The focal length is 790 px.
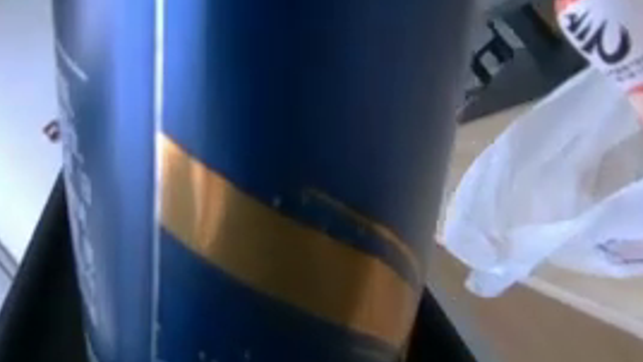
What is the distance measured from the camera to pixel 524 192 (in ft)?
2.297

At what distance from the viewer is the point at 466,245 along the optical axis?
0.676 m

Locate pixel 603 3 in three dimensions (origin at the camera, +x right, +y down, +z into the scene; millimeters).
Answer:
(190, -124, 605)

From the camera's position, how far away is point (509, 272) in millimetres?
616

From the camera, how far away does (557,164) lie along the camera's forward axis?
0.722 m

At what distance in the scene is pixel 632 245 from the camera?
571mm

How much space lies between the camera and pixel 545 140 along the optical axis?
0.720 metres

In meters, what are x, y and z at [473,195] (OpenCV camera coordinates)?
(0.121, 0.012, 0.694)

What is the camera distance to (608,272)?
0.588 metres

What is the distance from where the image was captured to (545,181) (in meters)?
0.711

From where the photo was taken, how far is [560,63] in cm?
108.1
